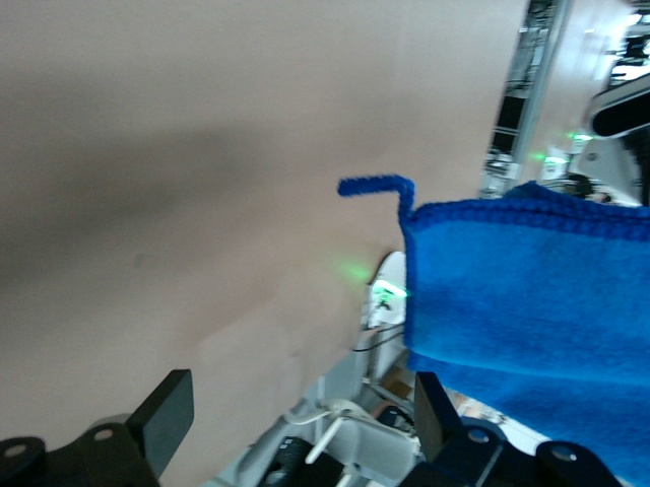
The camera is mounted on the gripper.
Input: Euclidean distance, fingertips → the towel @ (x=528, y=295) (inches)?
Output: 4.0 in
